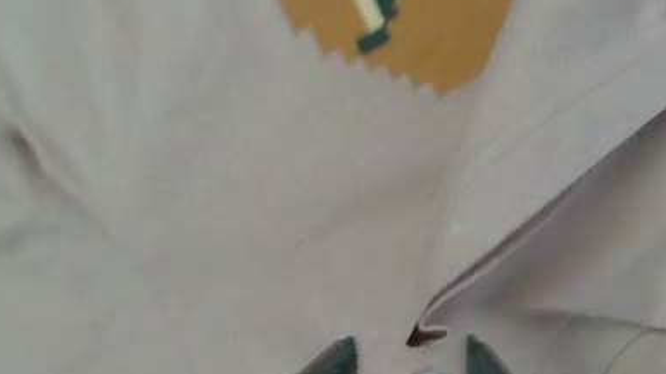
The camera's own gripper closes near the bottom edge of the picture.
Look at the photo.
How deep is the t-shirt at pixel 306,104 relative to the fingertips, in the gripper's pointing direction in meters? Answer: ~0.144m.
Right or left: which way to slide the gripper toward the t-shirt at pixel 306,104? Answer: Left.
